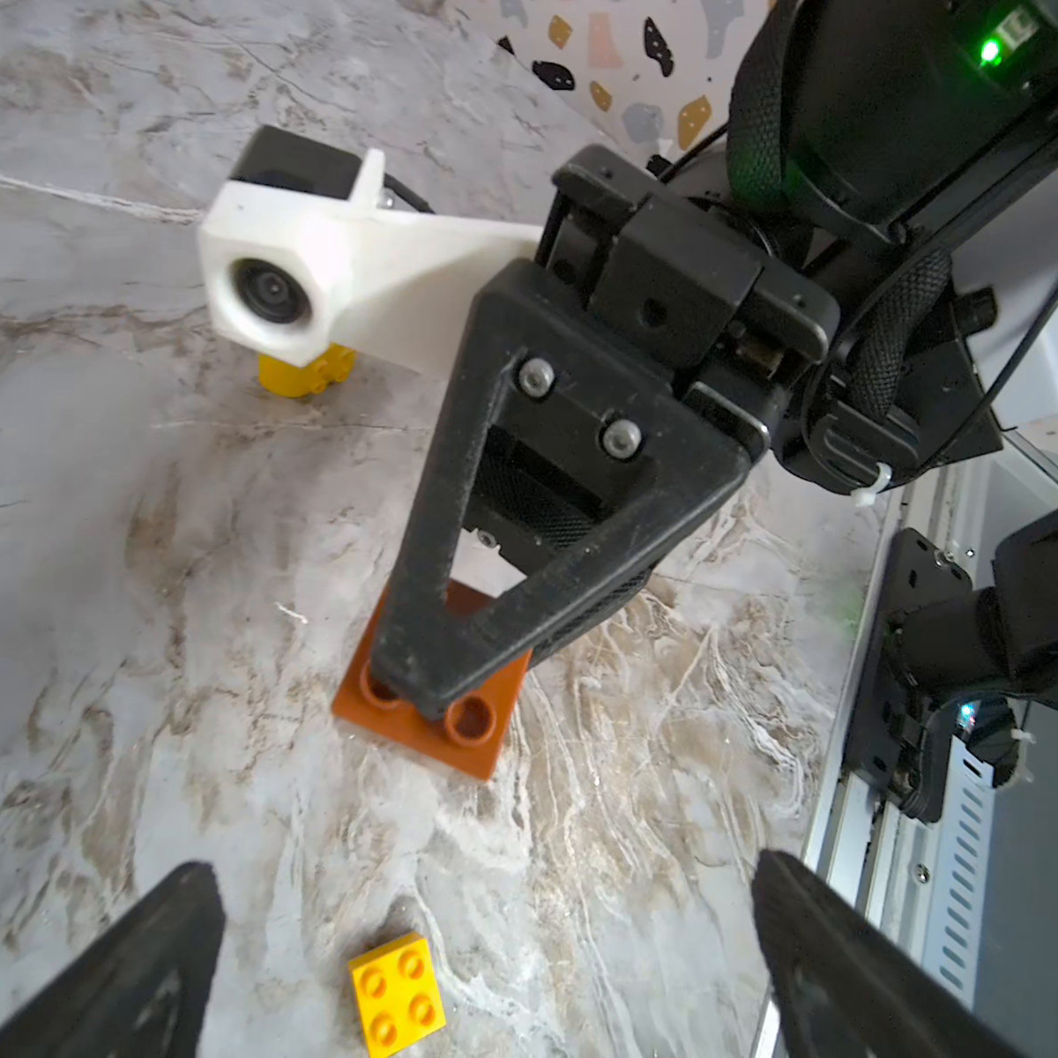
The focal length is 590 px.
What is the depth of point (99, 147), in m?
0.36
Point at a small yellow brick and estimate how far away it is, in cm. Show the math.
Pixel: (400, 1004)
Edges: (358, 1005), (437, 986)
Size in the image = √((437 − 358)² + (1005 − 986)²) = 81 px
Physical size ≈ 3.2 cm
Depth = focal length × physical size ÷ size in the image = 590 × 3.2 ÷ 81 = 23.3 cm
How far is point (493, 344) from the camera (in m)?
0.12
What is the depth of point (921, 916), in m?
0.35
